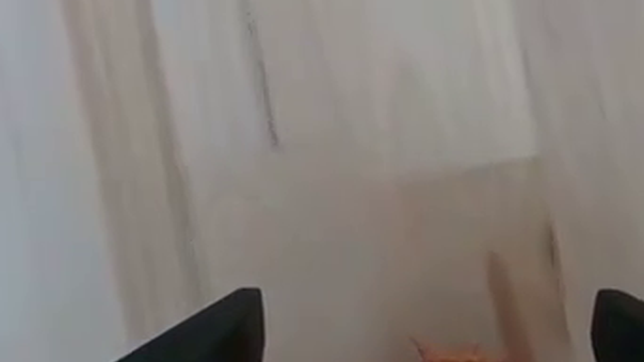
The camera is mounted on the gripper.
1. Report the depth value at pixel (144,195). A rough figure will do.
0.17 m.
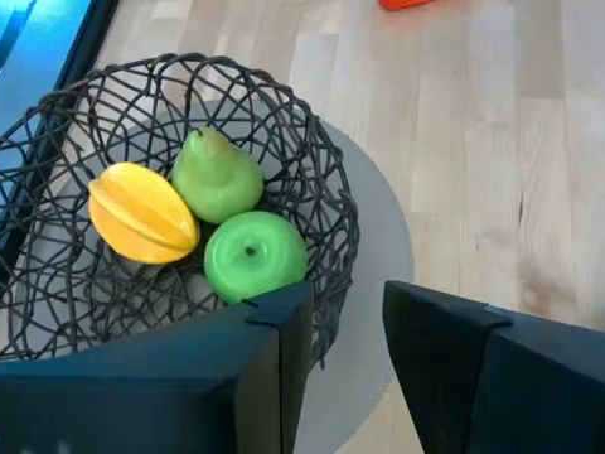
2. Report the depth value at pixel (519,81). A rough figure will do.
0.42 m.
